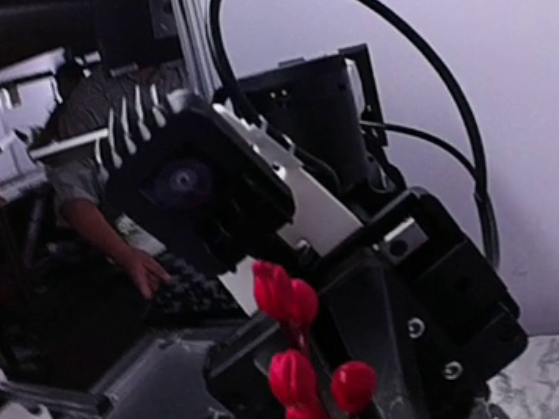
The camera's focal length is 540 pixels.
Prompt: Quick one: depth of the point at (192, 319) in millimeters?
Response: 1018 millimetres

Prompt: Range to the point at (19, 369) in millimeters?
Response: 2551 millimetres

Prompt: 4000 millimetres: is the point at (30, 349) farther than that from the camera? Answer yes or no.
Response: no

Prompt: whats closer to the camera the point at (471, 272) or the point at (99, 124)
Response: the point at (471, 272)

